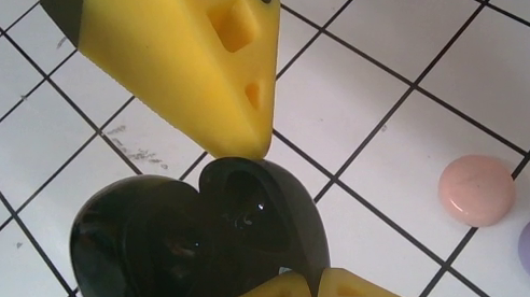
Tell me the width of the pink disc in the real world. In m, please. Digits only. 0.049
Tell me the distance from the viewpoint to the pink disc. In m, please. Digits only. 0.283
